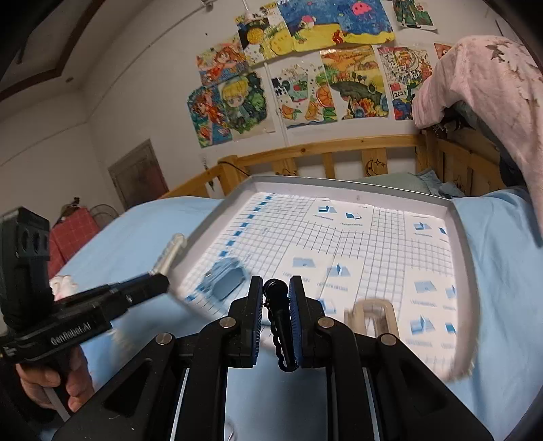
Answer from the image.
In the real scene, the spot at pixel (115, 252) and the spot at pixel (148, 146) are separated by 1398 millimetres, point to point.
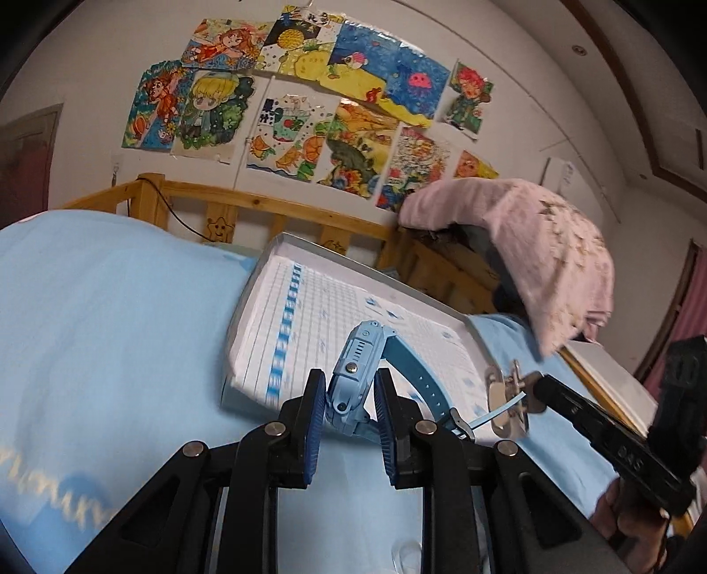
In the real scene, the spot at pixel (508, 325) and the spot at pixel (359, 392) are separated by 508 millimetres, point to point.
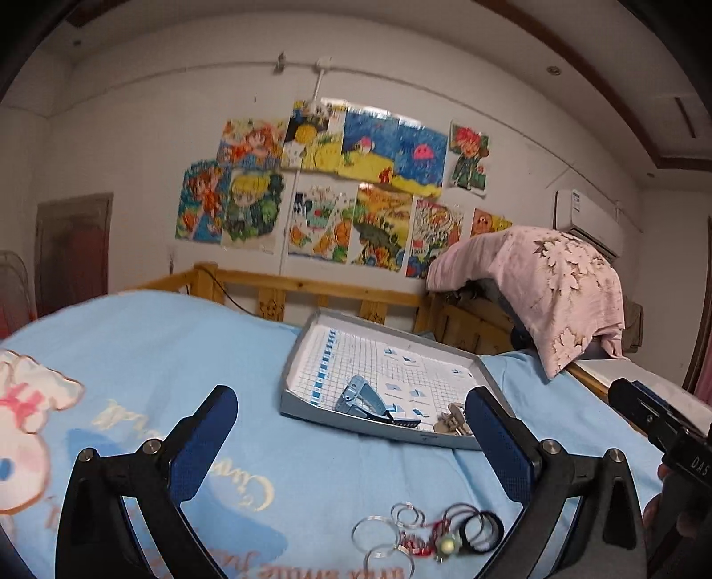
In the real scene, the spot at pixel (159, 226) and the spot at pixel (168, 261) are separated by 181 millimetres, point to point.
